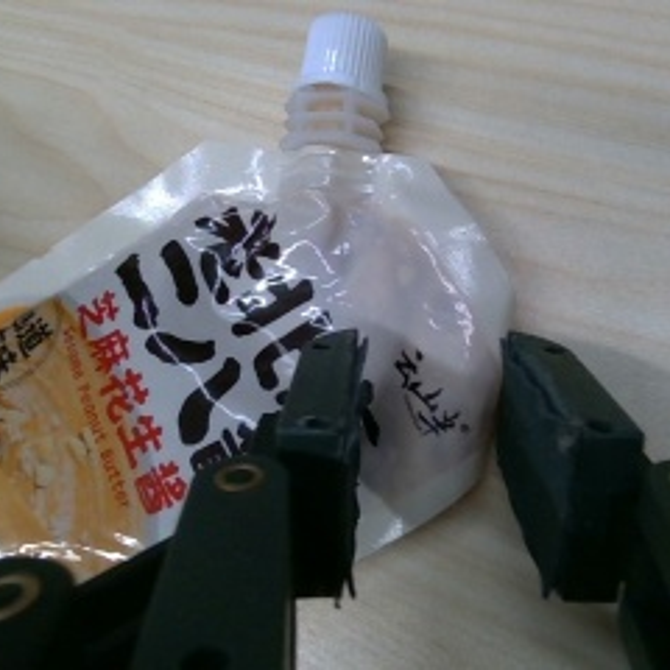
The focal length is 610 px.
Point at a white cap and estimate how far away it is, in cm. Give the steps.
Position in the image: (347, 43)
Edges: (307, 47), (381, 61)
Size in the image = √((381 − 307)² + (61 − 47)²) = 75 px
True size ≈ 1.6 cm
Distance = focal length × true size / size in the image = 610 × 1.6 / 75 = 13.0 cm
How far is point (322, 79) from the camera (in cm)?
12.3
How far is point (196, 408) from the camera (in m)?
0.12
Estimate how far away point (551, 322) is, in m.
0.12
